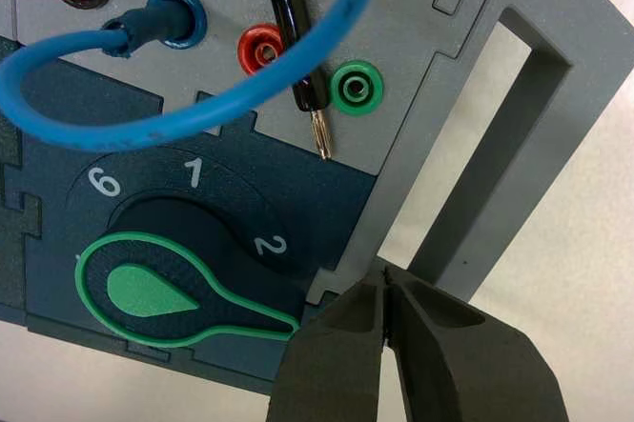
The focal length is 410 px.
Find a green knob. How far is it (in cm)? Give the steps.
Pixel: (150, 290)
Edge pixels: (109, 272), (171, 313)
Apparent size = √((171 - 109)² + (313 - 272)²) = 74 px
Actual size ≈ 2.2 cm
Depth = focal length × actual size / apparent size = 410 × 2.2 / 74 = 12.2 cm
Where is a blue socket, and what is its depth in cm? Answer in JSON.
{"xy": [199, 19], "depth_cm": 10.0}
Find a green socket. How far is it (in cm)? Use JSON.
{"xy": [357, 85], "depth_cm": 10.9}
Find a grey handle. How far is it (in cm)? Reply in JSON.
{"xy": [493, 211], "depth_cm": 13.1}
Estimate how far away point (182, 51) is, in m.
0.105
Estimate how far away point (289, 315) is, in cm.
12.9
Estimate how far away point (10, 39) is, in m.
0.104
